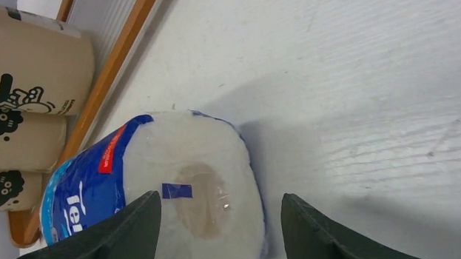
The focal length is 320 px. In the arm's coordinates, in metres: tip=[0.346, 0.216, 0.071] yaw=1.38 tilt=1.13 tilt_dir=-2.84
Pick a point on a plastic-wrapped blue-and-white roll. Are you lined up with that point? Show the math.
Plastic-wrapped blue-and-white roll: at (175, 154)
Where the gripper would land if lowered straight down: (295, 193)
Gap right in the picture ≈ -0.028 m
Gap up in the picture ≈ 0.022 m
Picture right, in the arm's axes = (cos(yaw), sin(yaw)) = (cos(1.38), sin(1.38)) = (0.190, 0.982)
Picture up, in the arm's axes = (-sin(yaw), cos(yaw)) = (-0.982, 0.190)
Move = gap right × picture right + gap up × picture up = -0.028 × (0.190, 0.982) + 0.022 × (-0.982, 0.190) = (-0.027, -0.023) m
New position = tip + move = (0.346, 0.216) + (-0.027, -0.023) = (0.319, 0.193) m
Length of the move = √((-0.027)² + (-0.023)²) = 0.035 m
Lined up (within 0.02 m)? 0.035 ≥ 0.02, so no
